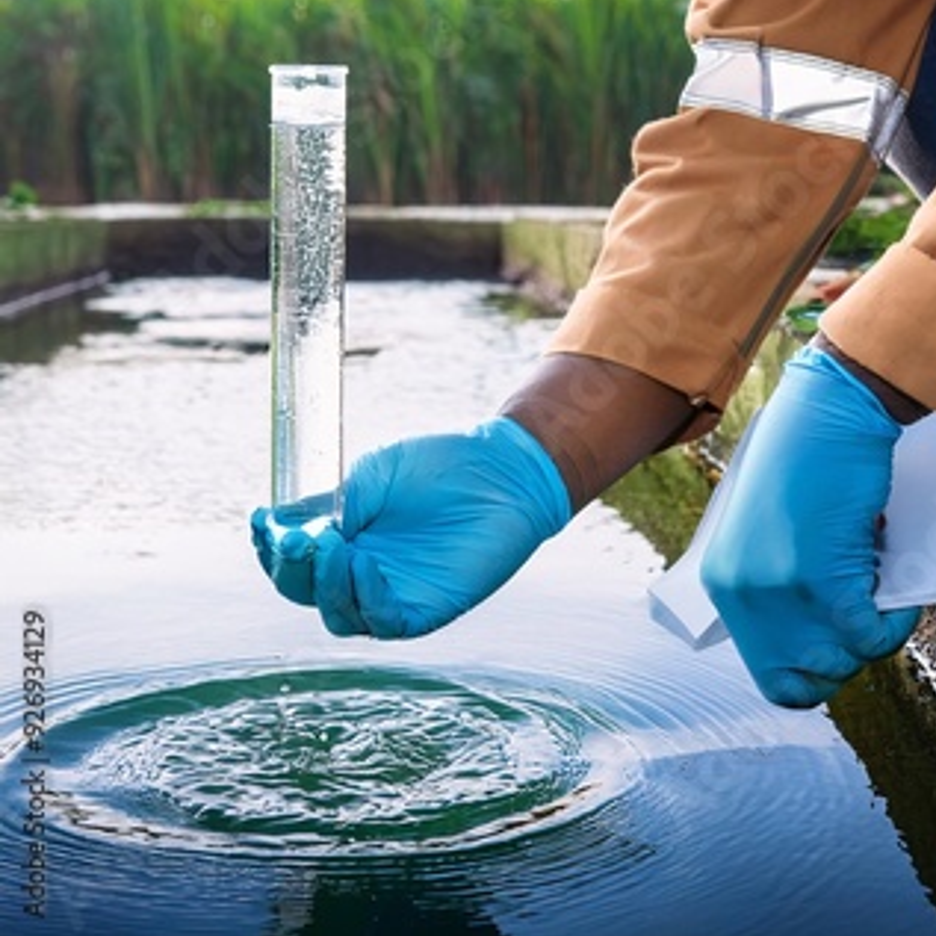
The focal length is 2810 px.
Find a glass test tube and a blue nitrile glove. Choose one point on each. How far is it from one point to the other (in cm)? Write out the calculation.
Glass test tube: pixel (305, 279), depth ≈ 112.1 cm
Blue nitrile glove: pixel (807, 535), depth ≈ 113.8 cm
Gap in the image plane ≈ 22.5 cm
Depth gap = 113.8 − 112.1 = 1.7 cm
Distance = √(gap in the image plane² + depth gap²) = √(22.5² + 1.7²) = 22.6 cm
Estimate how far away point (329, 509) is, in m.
1.175
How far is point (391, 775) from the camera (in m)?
1.229
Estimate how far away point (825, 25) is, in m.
1.339
